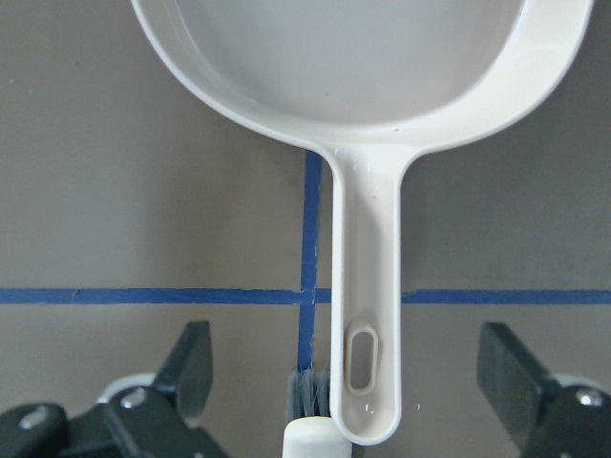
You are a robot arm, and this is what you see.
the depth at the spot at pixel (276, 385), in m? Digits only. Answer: 0.272
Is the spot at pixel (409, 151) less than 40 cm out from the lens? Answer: yes
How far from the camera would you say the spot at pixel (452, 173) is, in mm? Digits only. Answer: 264
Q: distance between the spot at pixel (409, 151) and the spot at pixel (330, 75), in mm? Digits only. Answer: 64
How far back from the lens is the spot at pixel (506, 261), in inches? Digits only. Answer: 10.8
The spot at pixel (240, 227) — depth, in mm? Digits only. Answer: 256
